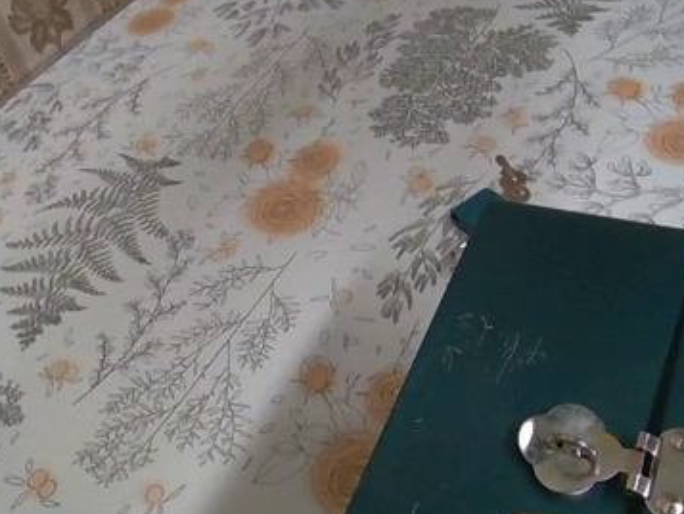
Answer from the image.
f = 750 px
Q1. Say the depth of the silver hasp near (619, 459).
A1. I'd say 17.2 centimeters.

Q2. Can you tell if the point at (594, 52) is more than 20 centimeters away from the camera? Write 1 for yes and 0 for no.
A2. 1

Q3. For this image, determine the depth of the key near (514, 177).
A3. 43.0 centimeters.

Q4. Which is closer to where the photo was taken from, the point at (466, 12) or the point at (219, 394)?
A4. The point at (219, 394).

Q5. Estimate how far from the lens the point at (401, 39) is.
A5. Around 54.4 centimeters.

Q6. What's the z-distance of the point at (665, 210) from the camera?
A6. I'd say 40.2 centimeters.

Q7. For this image, determine the depth of the point at (353, 177).
A7. I'd estimate 44.7 centimeters.

